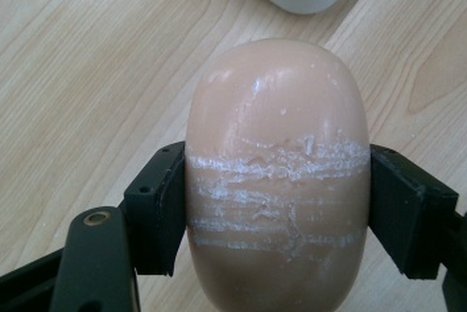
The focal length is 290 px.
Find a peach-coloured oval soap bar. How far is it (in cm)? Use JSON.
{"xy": [277, 148], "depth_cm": 7.0}
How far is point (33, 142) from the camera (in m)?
0.172
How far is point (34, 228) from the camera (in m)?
0.169
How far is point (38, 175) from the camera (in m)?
0.170
